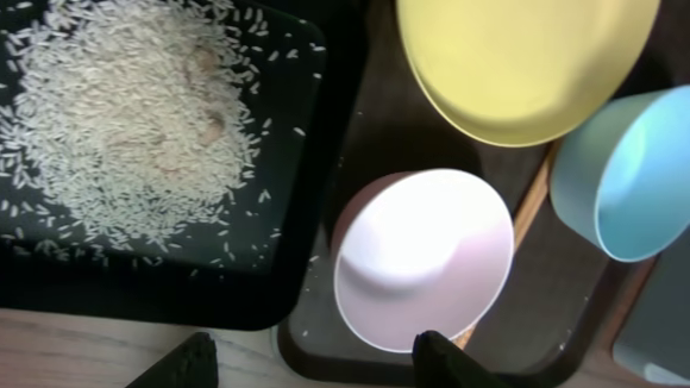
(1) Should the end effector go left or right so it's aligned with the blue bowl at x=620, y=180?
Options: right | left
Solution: right
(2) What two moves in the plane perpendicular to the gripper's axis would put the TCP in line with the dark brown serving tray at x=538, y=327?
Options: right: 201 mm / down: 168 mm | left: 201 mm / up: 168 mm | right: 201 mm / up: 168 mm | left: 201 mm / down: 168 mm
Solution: right: 201 mm / down: 168 mm
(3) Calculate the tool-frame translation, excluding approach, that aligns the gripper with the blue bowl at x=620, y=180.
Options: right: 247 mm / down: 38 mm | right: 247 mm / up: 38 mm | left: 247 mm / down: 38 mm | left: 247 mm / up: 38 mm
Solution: right: 247 mm / down: 38 mm
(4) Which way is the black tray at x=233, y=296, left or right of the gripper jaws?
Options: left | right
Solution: left
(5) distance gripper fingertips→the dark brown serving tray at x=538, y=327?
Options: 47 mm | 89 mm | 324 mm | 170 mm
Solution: 324 mm
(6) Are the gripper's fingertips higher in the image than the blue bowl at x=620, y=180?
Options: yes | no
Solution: no
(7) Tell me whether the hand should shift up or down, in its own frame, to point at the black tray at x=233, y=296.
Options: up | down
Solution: down
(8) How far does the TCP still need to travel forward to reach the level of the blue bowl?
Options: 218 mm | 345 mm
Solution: 218 mm
